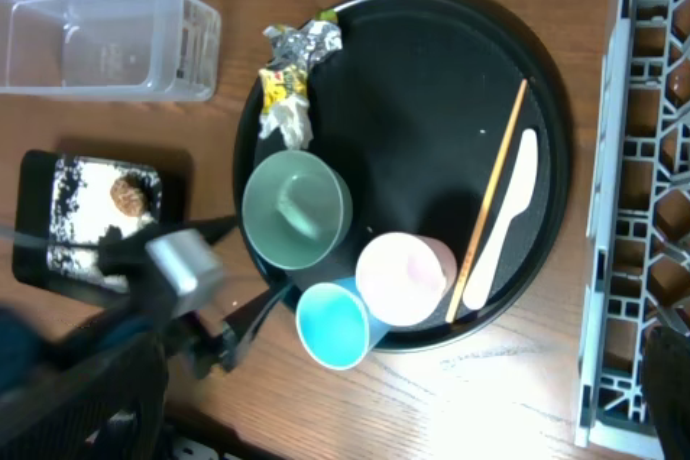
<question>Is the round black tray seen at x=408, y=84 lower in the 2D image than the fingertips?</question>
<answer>no</answer>
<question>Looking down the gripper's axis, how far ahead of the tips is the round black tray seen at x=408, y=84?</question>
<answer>around 16.2 inches</answer>
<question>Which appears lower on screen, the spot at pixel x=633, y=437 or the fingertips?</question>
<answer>the spot at pixel x=633, y=437</answer>
